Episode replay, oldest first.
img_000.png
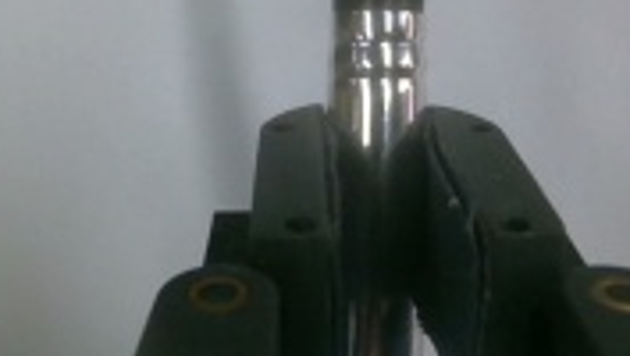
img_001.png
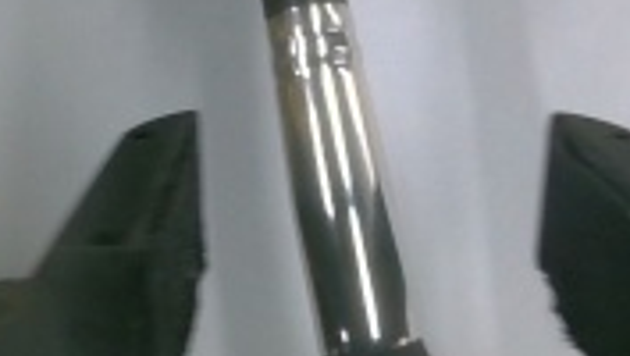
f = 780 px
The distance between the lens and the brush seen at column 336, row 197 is 104 mm.
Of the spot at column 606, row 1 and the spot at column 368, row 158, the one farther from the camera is the spot at column 606, row 1.
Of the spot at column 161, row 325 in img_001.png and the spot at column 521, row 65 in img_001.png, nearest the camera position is the spot at column 161, row 325 in img_001.png.
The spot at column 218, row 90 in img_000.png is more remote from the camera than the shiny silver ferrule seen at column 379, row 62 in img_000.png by 109 mm.
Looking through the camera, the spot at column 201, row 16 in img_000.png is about 199 mm away.
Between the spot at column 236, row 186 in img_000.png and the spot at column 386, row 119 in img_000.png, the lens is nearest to the spot at column 386, row 119 in img_000.png.
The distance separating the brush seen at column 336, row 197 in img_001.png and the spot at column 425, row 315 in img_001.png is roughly 72 mm.
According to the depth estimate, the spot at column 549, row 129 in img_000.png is 194 mm from the camera.
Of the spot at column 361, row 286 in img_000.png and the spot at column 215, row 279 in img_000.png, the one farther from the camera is the spot at column 361, row 286 in img_000.png.
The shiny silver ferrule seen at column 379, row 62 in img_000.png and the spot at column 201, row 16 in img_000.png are 123 mm apart.
